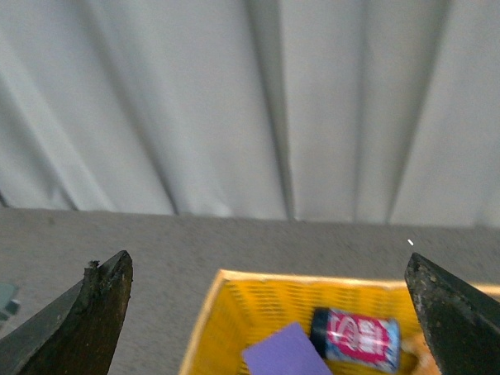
How far apart are the jaw tips and the basket at pixel (247, 306) (inches)? Just the number.

11.1

